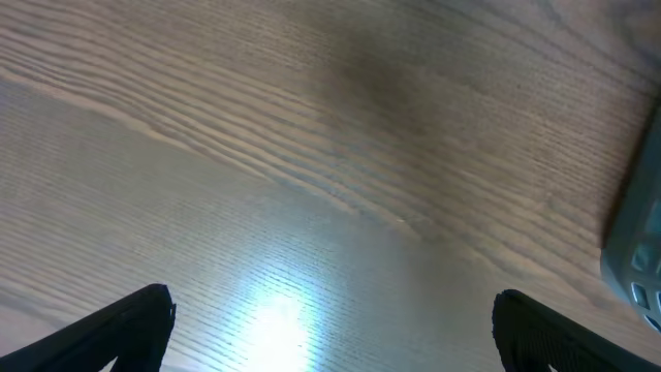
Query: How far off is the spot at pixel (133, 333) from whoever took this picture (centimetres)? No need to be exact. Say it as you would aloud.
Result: eight centimetres
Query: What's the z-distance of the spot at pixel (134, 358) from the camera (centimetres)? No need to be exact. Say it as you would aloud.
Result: eight centimetres
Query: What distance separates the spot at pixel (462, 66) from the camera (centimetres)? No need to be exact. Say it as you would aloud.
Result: thirty centimetres
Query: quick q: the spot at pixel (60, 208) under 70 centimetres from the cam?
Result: yes
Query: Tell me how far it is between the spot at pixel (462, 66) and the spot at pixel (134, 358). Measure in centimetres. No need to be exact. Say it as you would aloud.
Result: thirty-one centimetres
